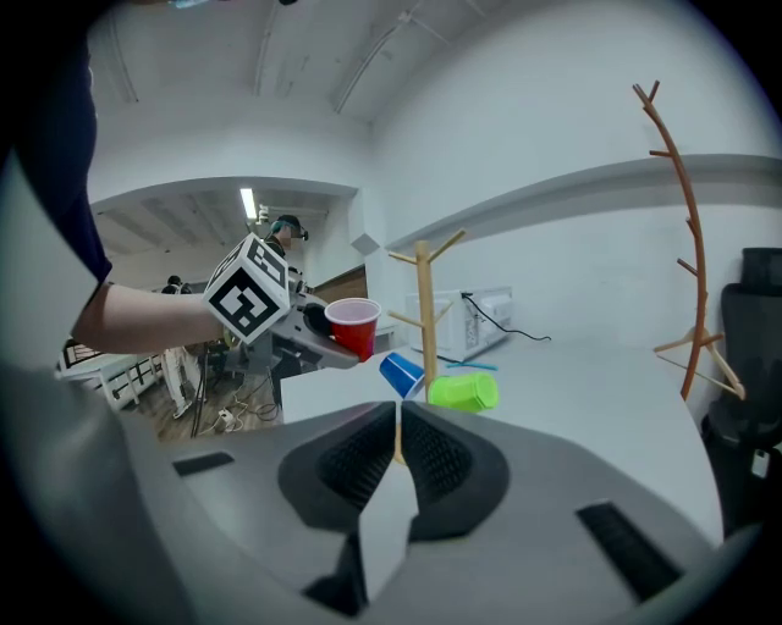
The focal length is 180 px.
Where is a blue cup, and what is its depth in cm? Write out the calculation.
Pixel: (403, 374)
Endpoints: (386, 357), (419, 390)
Size in pixels = sqrt((419 - 386)**2 + (390 - 357)**2) = 47 px
Physical size ~ 8.2 cm
Depth = focal length * physical size / size in pixels = 180 * 8.2 / 47 = 31.4 cm
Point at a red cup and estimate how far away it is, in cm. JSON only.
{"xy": [351, 315], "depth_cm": 26.2}
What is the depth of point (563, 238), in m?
0.680
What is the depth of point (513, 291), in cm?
93.4
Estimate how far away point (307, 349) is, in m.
0.190
